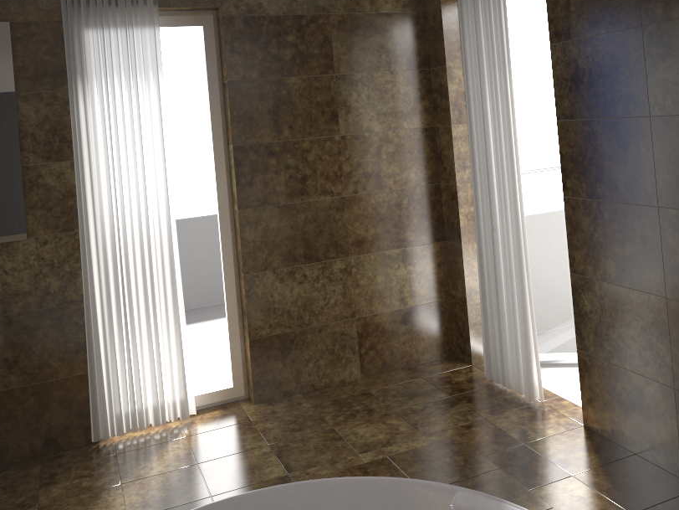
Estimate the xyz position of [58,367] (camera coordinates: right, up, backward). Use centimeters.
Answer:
(-139, -53, -385)

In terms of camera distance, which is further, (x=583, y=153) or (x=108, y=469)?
(x=108, y=469)

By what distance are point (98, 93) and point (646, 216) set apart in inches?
105

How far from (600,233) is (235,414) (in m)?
2.16

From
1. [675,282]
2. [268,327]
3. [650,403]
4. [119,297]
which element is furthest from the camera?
[268,327]

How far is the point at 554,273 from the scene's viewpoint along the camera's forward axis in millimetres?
4323

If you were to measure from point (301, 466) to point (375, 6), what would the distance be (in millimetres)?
2511

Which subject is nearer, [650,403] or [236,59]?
[650,403]

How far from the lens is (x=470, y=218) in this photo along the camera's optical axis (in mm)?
4338

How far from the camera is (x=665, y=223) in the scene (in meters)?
2.79

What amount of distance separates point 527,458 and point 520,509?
2.64ft

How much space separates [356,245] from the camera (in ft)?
14.2

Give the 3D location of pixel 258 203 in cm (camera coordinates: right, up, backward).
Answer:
(-45, 29, -408)

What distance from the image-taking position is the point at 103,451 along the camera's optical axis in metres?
3.86

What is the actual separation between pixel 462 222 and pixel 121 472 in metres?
2.19

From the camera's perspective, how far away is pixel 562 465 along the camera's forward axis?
322 centimetres

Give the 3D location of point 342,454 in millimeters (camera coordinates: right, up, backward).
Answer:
(19, -884, -3543)

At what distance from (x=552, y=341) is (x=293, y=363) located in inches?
60.1

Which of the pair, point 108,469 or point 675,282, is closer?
point 675,282

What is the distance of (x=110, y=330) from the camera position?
12.6 ft

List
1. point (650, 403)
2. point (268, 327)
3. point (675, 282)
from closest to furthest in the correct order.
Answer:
1. point (675, 282)
2. point (650, 403)
3. point (268, 327)

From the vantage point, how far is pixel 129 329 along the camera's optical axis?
3932mm

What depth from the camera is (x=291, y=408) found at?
4.14 metres
